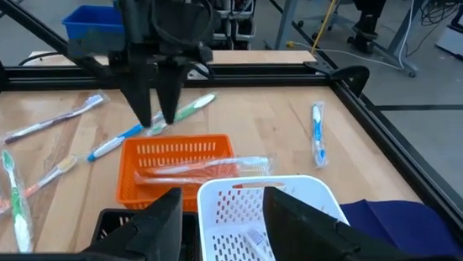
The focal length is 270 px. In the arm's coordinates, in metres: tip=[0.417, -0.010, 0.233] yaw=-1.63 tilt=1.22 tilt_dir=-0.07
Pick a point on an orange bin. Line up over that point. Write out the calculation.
Orange bin: pixel (148, 152)
Going straight down, the gripper lands: below the picture
Gap right in the picture: about -0.079 m
Gap up in the picture: about 0.233 m
Picture right, in the arm's axes = (cos(yaw), sin(yaw)) = (cos(-1.63), sin(-1.63)) = (-0.059, -0.998)
Picture up, in the arm's axes = (-sin(yaw), cos(yaw)) = (0.998, -0.059)
Move = gap right * picture right + gap up * picture up = -0.079 * (-0.059, -0.998) + 0.233 * (0.998, -0.059) = (0.237, 0.065) m
New position = tip + move = (0.417, -0.010) + (0.237, 0.065) = (0.654, 0.055) m
Length of the move = sqrt(0.237^2 + 0.065^2) = 0.246 m
Lined up already (within 0.02 m)? 0.246 >= 0.02, so no
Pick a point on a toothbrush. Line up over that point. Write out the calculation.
Toothbrush: pixel (19, 205)
Going straight down, the gripper lands: below the picture
Gap right in the picture: about -0.238 m
Gap up in the picture: about 0.151 m
Picture right, in the arm's axes = (cos(yaw), sin(yaw)) = (cos(-1.63), sin(-1.63)) = (-0.059, -0.998)
Picture up, in the arm's axes = (-sin(yaw), cos(yaw)) = (0.998, -0.059)
Move = gap right * picture right + gap up * picture up = -0.238 * (-0.059, -0.998) + 0.151 * (0.998, -0.059) = (0.165, 0.229) m
New position = tip + move = (0.417, -0.010) + (0.165, 0.229) = (0.582, 0.219) m
Length of the move = sqrt(0.165^2 + 0.229^2) = 0.282 m
Lined up already (within 0.02 m)? 0.282 >= 0.02, so no
